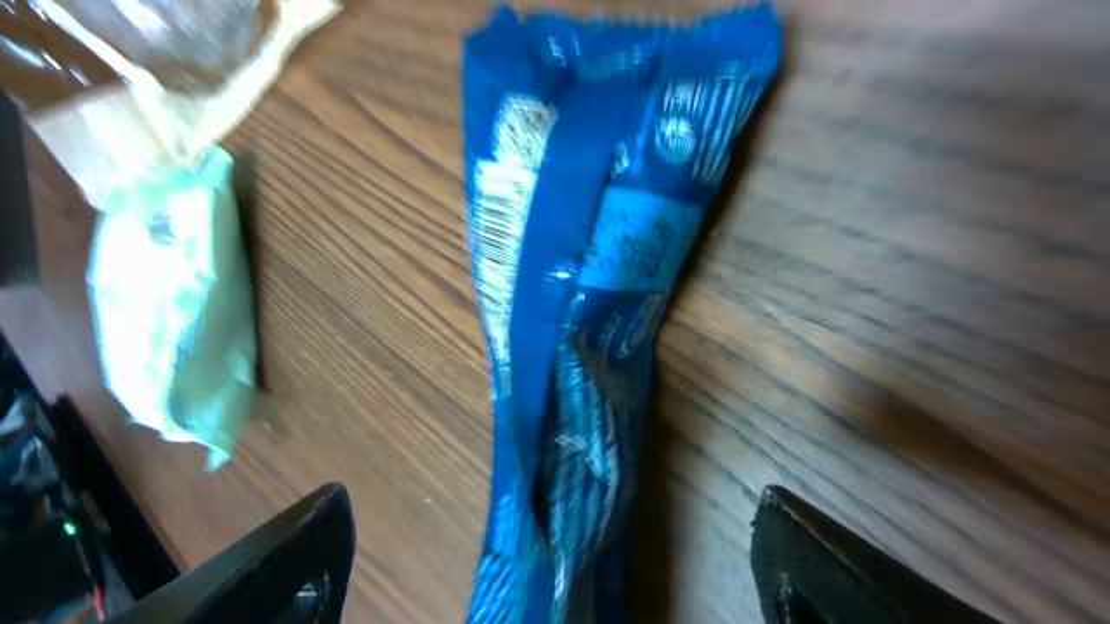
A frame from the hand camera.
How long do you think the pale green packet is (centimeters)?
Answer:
About 11.3 cm
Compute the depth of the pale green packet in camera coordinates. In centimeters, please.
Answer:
About 21.9 cm
